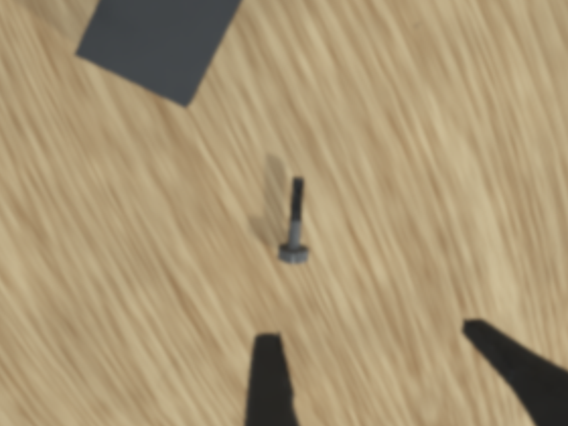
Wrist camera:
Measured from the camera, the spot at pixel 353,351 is 26 centimeters away.
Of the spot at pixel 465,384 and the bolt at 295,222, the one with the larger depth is the spot at pixel 465,384.
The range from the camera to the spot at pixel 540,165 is 24 centimeters.
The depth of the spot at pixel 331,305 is 25 centimeters.
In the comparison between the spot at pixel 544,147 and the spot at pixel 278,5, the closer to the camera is the spot at pixel 278,5.
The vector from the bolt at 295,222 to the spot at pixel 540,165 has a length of 13 centimeters.
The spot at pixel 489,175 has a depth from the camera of 24 centimeters.
